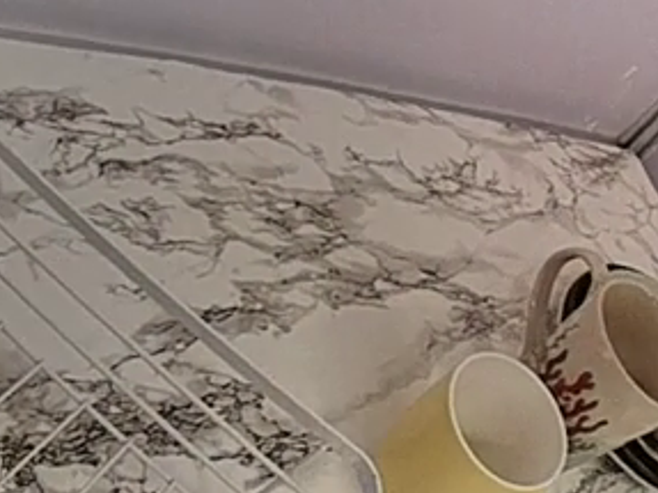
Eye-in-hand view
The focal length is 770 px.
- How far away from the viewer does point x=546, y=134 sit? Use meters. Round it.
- 0.82 m
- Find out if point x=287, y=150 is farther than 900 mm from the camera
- nope
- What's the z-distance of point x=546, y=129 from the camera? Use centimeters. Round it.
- 83 cm
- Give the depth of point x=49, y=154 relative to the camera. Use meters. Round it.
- 0.48 m
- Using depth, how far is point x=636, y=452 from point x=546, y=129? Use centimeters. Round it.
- 42 cm
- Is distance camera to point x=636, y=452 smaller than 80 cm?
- yep
